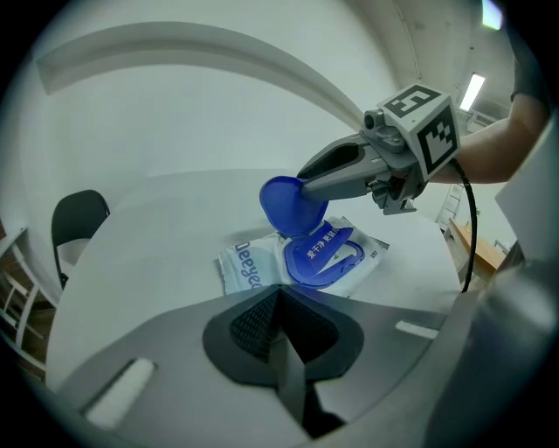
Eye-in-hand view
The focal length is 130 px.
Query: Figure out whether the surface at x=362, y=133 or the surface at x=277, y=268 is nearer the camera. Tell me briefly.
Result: The surface at x=277, y=268, it seems.
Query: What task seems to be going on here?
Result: Opening or closing a wipes pack's lid.
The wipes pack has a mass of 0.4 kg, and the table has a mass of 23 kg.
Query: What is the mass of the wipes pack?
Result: The wipes pack has a mass of 0.4 kg.
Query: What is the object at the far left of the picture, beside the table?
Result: A black chair.
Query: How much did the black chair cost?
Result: Can't tell from the photo.
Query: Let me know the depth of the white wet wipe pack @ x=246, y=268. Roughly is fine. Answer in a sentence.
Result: The white wet wipe pack @ x=246, y=268 sits about 0.13 meters away.
